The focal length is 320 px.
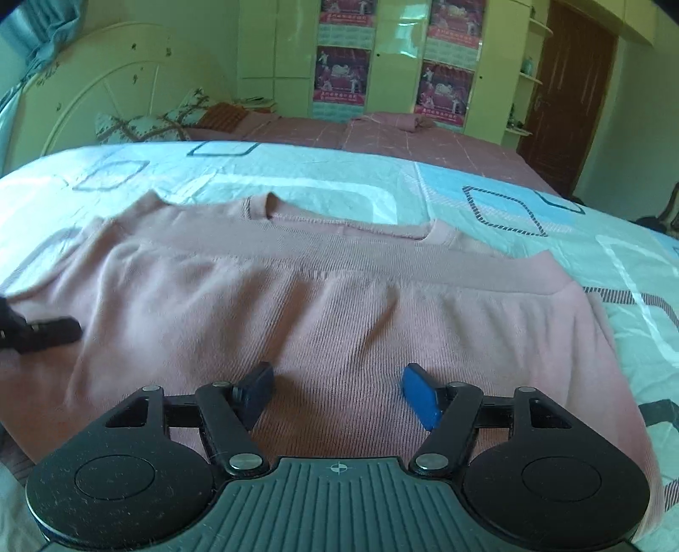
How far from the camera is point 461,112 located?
6.293 feet

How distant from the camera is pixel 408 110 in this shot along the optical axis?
1973 millimetres

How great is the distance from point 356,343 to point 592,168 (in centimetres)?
350.9

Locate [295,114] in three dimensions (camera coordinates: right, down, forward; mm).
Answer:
(-327, -1335, 2076)

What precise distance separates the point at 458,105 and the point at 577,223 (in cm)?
202.7

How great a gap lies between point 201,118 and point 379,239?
1.468 meters

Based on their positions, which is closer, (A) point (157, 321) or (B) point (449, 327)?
(A) point (157, 321)

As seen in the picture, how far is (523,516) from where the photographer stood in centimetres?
3.7

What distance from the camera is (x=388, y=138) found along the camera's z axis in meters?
1.278

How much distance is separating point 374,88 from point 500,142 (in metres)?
1.032

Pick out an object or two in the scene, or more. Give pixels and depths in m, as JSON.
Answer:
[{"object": "white headboard", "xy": [110, 84], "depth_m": 0.787}, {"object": "brown door", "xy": [568, 94], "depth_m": 1.894}, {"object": "patterned bedsheet", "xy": [297, 174], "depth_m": 0.364}, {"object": "pink knit sweater", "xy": [339, 306], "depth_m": 0.196}]

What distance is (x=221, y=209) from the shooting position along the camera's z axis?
0.286m

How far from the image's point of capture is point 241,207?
0.941ft

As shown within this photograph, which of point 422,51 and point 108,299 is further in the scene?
point 422,51

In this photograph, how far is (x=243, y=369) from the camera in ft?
0.499

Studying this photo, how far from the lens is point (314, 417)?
14.0 cm

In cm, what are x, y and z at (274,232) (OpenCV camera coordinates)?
(-5.6, -5.2, 26.5)

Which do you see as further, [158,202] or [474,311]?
[158,202]
